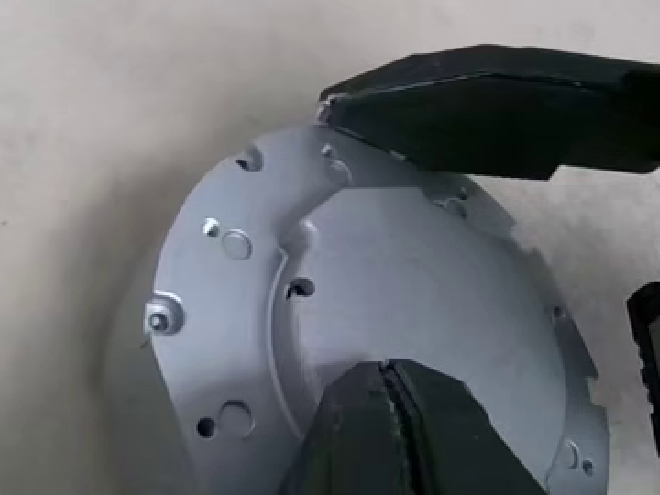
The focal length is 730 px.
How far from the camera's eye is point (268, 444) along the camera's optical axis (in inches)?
4.01

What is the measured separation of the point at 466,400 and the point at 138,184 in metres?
0.092

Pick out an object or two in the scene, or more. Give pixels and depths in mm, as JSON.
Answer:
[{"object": "housing", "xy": [268, 319], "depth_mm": 107}]

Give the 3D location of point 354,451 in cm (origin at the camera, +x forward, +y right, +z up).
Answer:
(7.3, 0.2, -2.1)

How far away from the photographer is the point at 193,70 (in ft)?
0.564

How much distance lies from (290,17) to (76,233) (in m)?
0.092

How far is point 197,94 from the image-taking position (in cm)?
16.9

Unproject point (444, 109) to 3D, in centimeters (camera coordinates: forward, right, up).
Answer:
(13.8, 2.1, 2.5)

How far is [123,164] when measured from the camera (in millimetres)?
150

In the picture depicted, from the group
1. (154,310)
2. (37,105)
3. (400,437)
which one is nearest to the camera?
(400,437)

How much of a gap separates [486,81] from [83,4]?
0.093 m

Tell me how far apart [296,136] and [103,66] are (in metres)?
0.054

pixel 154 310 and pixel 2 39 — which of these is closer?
pixel 154 310

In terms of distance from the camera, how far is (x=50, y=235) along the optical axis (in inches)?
5.27

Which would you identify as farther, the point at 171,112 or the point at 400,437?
the point at 171,112

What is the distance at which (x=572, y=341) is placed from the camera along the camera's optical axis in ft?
0.471

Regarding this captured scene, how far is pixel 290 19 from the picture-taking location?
0.647ft

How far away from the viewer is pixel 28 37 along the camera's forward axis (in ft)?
0.502
